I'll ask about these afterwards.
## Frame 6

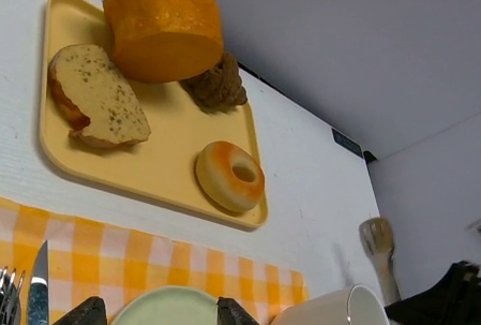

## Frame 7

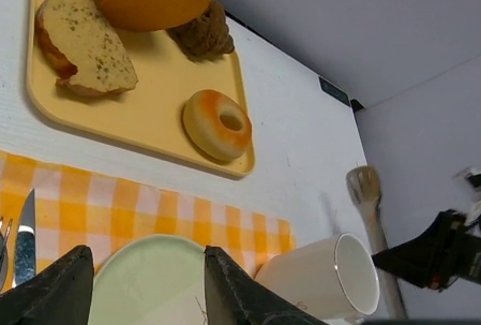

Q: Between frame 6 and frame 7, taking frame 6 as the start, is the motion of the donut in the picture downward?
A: No.
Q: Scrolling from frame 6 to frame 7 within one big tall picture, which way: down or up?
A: Down.
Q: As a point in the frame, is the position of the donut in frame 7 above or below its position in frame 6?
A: Above.
